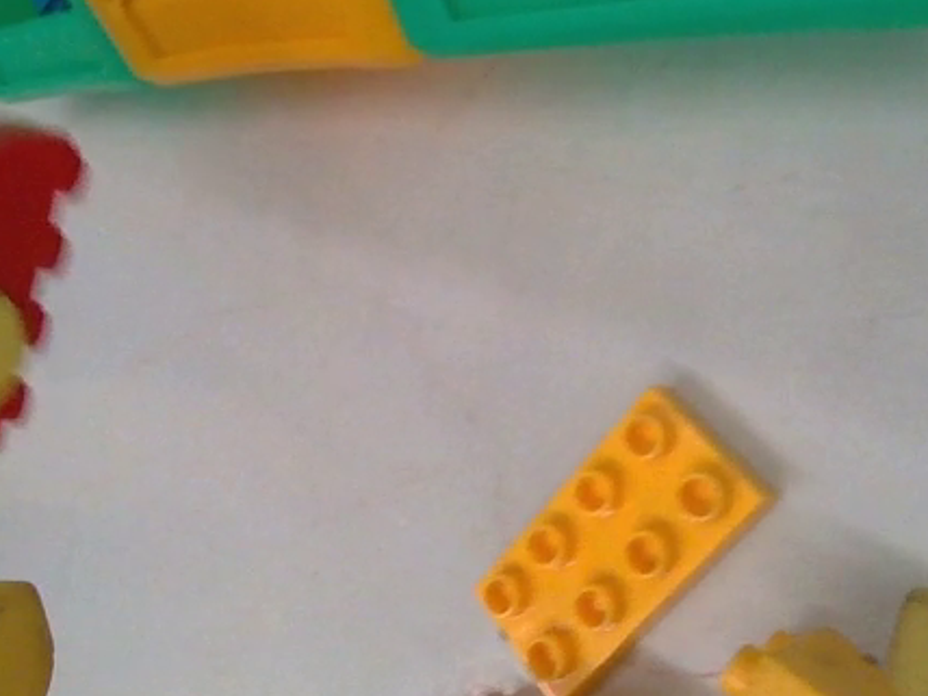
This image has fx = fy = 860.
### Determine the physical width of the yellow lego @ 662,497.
31 millimeters

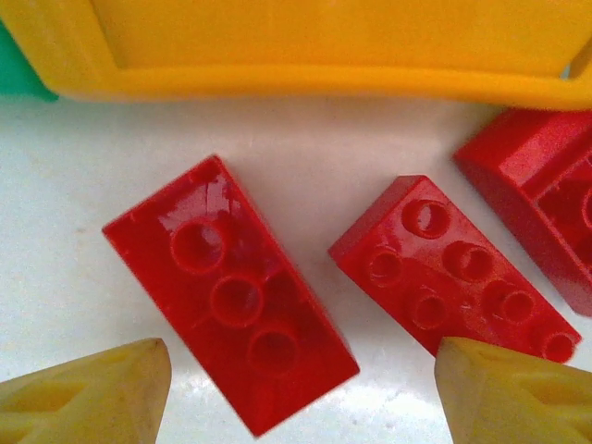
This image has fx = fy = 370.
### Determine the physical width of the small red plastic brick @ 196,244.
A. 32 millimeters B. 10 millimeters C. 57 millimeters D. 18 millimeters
A

